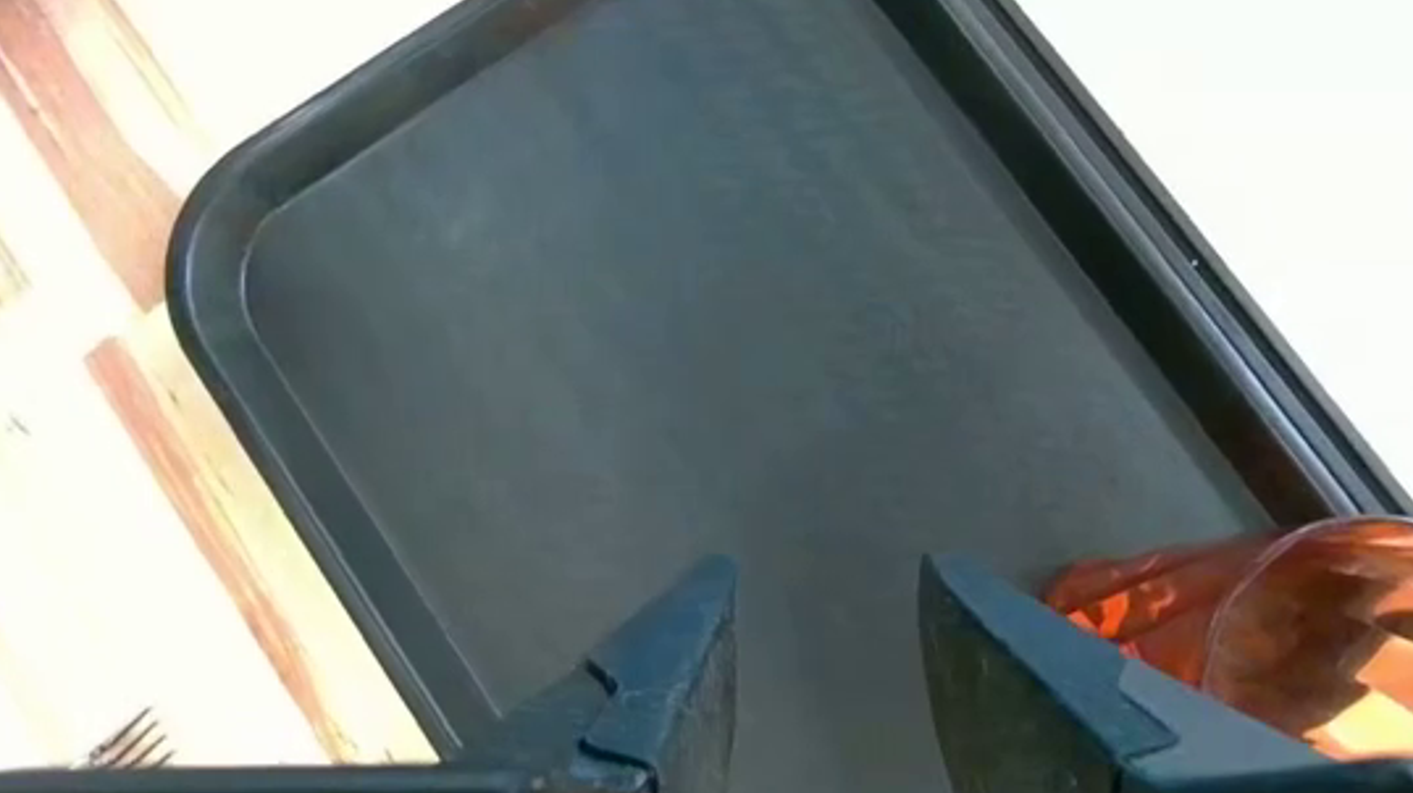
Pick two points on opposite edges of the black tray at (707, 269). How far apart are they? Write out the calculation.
True size ≈ 38.0 cm
Opposite edges: (398, 684), (1102, 121)
Size in the image = √((1102 − 398)² + (684 − 121)²) = 901 px
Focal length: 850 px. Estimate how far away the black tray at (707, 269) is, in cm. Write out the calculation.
Distance = focal length × true size / size in the image = 850 × 38.0 / 901 = 35.8 cm
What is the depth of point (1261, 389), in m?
0.356
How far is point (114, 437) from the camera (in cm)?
37.3
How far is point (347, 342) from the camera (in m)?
0.375
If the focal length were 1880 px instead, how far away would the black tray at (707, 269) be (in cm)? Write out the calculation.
Distance = focal length × true size / size in the image = 1880 × 38.0 / 901 = 79.3 cm
